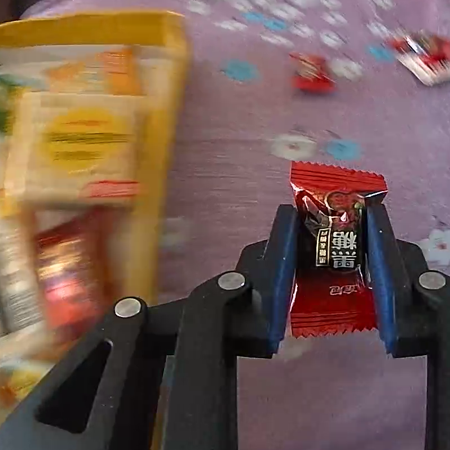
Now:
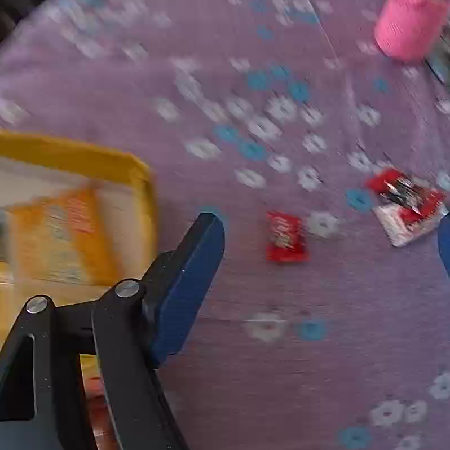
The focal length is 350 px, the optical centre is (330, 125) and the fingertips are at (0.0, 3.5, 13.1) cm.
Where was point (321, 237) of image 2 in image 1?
[347, 78]
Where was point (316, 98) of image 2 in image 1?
out of view
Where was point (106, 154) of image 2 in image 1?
[144, 14]
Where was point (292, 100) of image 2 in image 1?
out of view
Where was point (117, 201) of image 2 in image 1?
[151, 60]
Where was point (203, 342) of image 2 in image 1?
[230, 162]
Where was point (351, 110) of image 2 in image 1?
out of view
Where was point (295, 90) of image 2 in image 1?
out of view
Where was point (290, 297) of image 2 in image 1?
[319, 123]
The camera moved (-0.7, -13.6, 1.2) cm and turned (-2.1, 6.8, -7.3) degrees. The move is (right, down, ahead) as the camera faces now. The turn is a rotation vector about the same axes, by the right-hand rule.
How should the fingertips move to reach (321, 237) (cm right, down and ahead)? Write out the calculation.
Same point in image 1: (347, 78)
Lens distortion: small
Without the rotation = (347, 78) rotated by (2.1, -6.8, 7.3) degrees = (312, 65)
Disparity in y = 65 - 237 = -172 px
Pixels from centre = 65 - 125 = -60 px
Depth = (focal length · move down - pixels from centre · move ahead) / disparity = (350 · (-13.6) - (-60) · 1.2) / (-172) = (-4760 - (-72)) / (-172) = -4688 / (-172) = 27.3 cm
Right of the camera ≈ -0.7 cm
Down from the camera ≈ 9.1 cm
From the fingertips = (right, down, depth) - fingertips = (-0.7, 9.1, 27.3) - (0.0, 3.5, 13.1) = (-0.7, 5.6, 14.2) cm
Would the fingertips close on that exact spot? no
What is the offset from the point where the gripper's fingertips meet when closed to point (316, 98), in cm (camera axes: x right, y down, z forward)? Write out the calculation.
Same point in image 1: out of view, so can't triangulate
Depth by eye ≈ 34.3 cm
Right of the camera = (x - centre x) · depth / focal length = (316 - 330) · 34.3 / 350 = -1.4 cm
Down from the camera = (y - centre y) · depth / focal length = (98 - 125) · 34.3 / 350 = -2.6 cm
From the fingertips = (right, down, depth) - fingertips = (-1.4, -2.6, 34.3) - (0.0, 3.5, 13.1) = (-1.4, -6.1, 21.2) cm
Would the fingertips close on that exact spot? no
